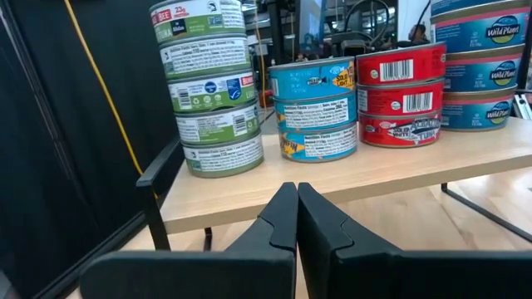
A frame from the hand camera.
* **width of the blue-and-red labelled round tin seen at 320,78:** 3.3 cm.
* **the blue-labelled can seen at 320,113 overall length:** 8.2 cm.
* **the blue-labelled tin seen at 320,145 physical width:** 3.2 cm.
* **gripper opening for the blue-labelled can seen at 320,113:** 3.0 cm.
